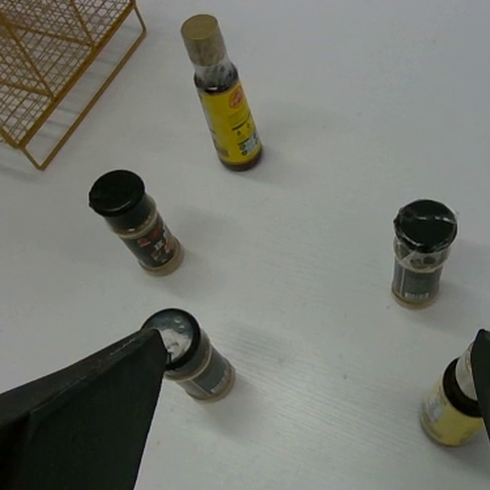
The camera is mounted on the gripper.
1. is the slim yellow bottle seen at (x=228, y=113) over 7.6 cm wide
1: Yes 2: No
2
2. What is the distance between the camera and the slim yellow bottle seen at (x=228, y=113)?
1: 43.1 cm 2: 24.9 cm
1
